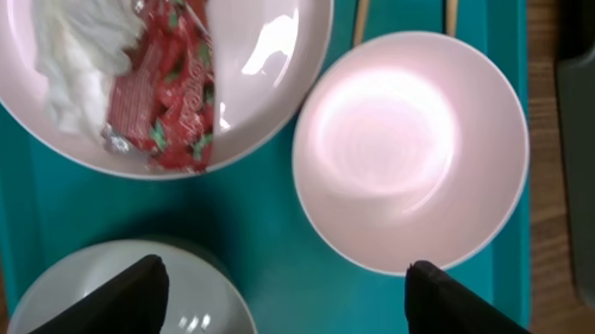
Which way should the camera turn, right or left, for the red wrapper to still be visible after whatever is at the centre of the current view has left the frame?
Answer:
left
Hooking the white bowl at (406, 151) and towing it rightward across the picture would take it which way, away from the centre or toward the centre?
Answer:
away from the centre
